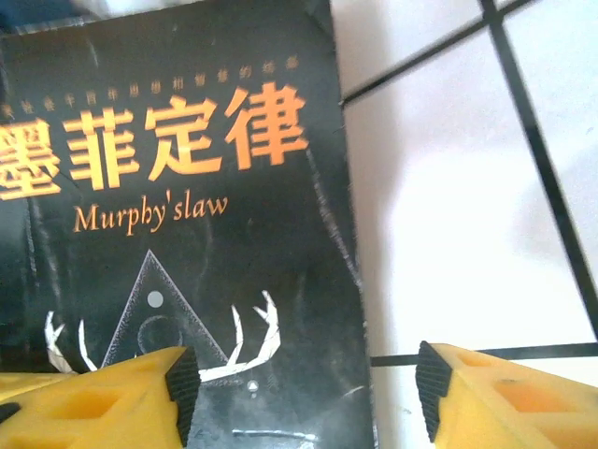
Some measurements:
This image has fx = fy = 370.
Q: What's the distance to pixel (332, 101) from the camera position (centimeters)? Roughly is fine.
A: Depth: 13 cm.
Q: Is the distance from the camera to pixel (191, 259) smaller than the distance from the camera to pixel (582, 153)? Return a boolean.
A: False
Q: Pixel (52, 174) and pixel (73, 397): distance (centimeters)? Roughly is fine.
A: It comes to 10 cm.
